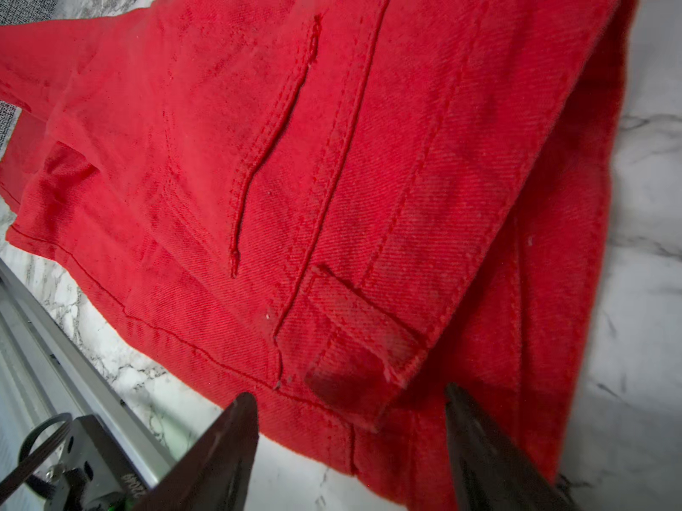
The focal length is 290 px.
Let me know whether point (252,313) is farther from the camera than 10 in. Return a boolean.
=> False
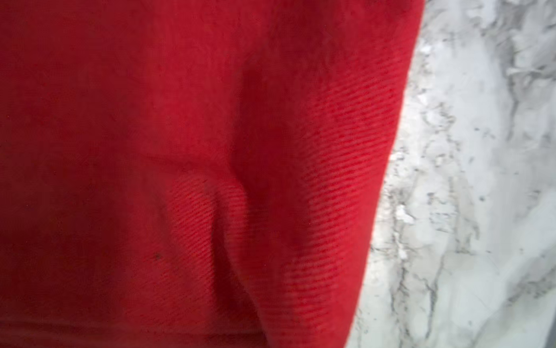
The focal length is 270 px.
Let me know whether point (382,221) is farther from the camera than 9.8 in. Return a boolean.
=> False
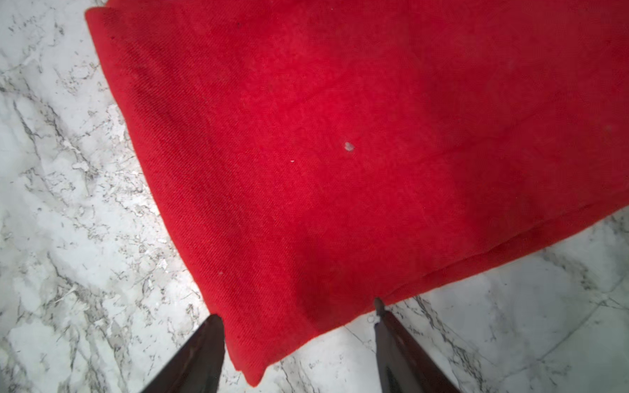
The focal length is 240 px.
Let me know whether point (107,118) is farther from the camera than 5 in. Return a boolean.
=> True
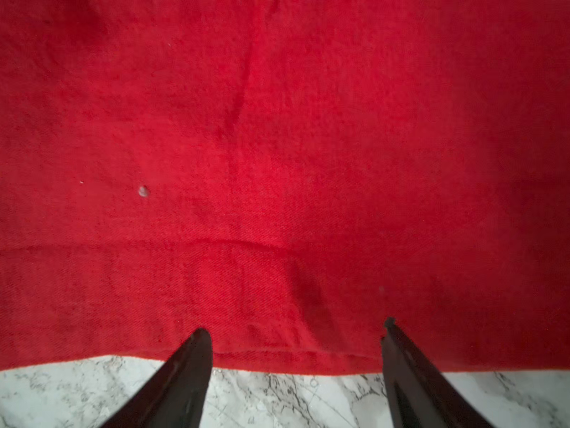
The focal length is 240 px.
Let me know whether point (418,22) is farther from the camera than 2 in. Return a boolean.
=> True
